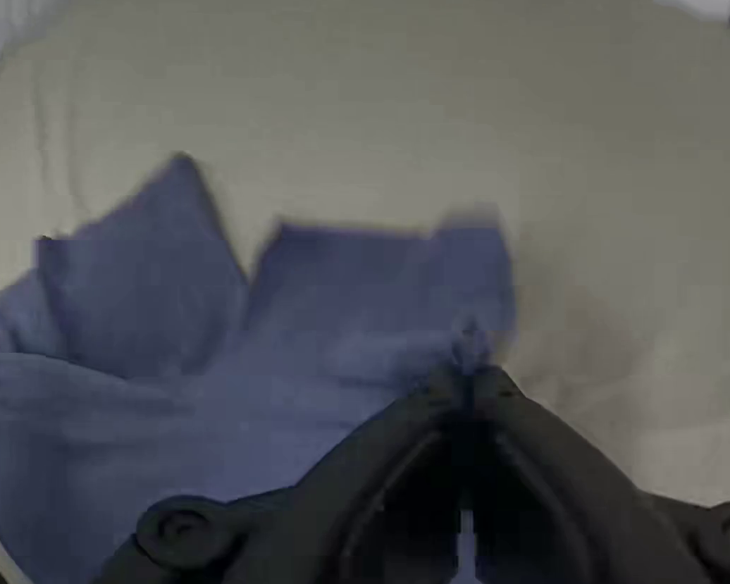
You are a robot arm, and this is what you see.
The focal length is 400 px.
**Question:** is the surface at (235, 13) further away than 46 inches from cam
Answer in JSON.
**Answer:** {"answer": false}

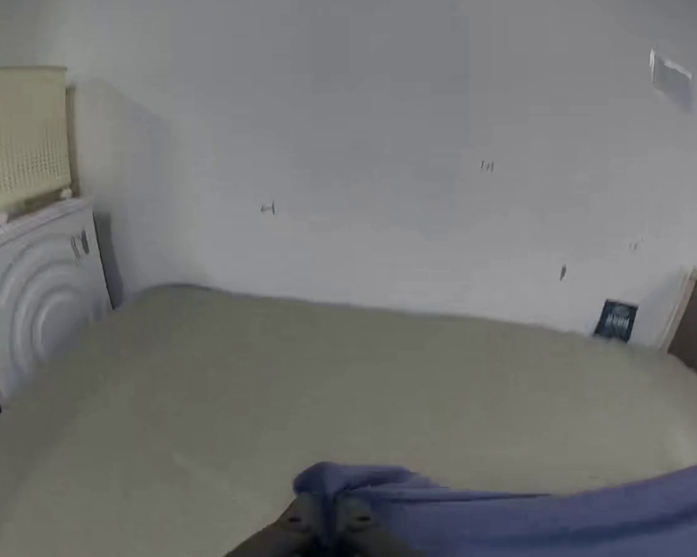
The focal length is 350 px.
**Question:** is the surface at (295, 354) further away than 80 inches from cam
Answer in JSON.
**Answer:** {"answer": false}

